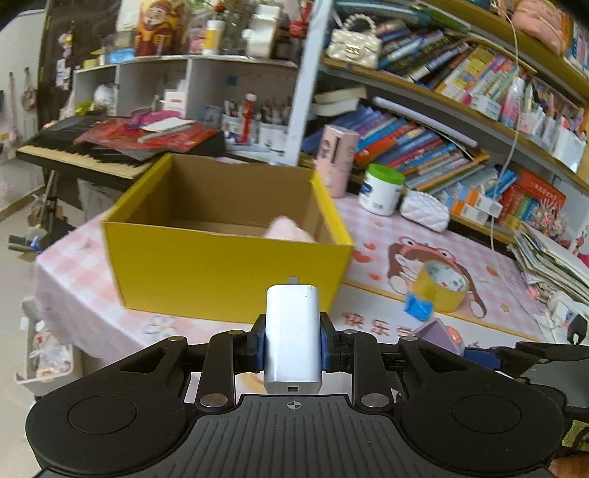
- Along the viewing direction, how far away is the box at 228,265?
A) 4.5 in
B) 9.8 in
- B
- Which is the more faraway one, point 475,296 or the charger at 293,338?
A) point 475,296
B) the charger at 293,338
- A
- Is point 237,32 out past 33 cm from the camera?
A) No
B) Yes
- B
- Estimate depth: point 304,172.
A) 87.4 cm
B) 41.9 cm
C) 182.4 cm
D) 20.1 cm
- B
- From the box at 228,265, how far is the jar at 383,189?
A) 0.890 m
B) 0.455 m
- B
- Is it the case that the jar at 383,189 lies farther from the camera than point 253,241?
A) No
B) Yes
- B
